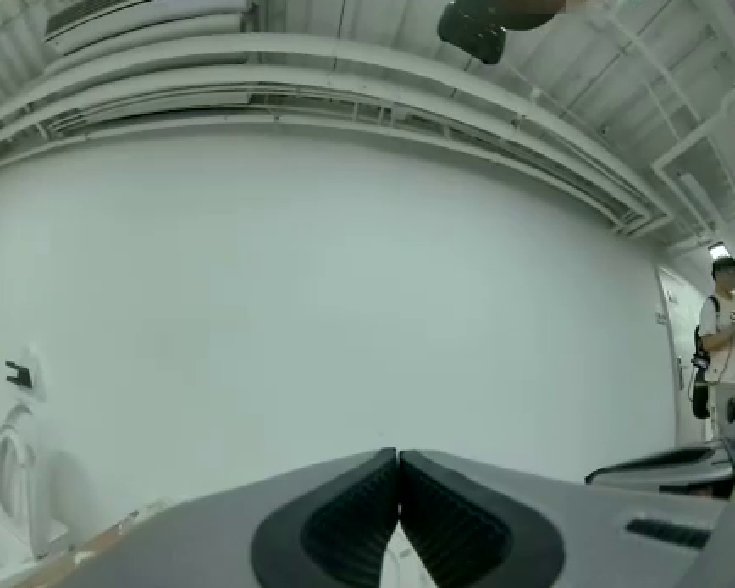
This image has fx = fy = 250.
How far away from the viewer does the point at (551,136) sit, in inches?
51.5
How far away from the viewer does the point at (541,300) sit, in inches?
50.1
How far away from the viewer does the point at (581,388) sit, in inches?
44.7
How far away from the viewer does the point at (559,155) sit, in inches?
54.8
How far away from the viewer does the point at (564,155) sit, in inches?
55.1
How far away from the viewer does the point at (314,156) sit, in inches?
51.8
